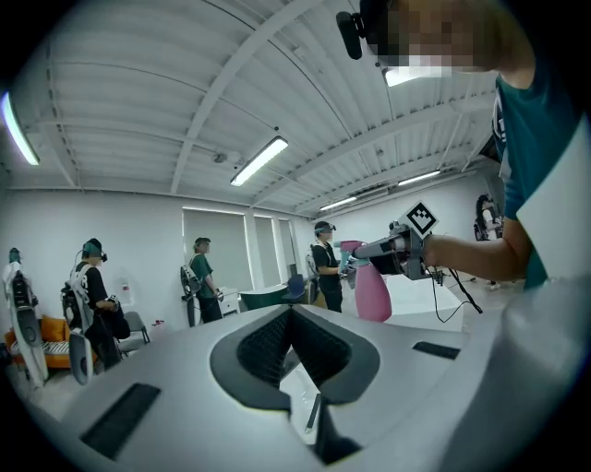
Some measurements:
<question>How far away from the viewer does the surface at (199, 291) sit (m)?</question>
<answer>1.607 metres</answer>
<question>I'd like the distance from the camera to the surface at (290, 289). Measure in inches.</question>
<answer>126.7 inches</answer>
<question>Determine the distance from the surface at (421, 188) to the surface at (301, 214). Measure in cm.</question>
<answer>415.5 centimetres</answer>
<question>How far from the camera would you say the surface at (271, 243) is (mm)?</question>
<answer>4200 millimetres</answer>
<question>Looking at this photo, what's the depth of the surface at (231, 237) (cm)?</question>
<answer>327.7 centimetres</answer>
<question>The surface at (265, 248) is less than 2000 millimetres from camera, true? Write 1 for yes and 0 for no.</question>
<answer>0</answer>
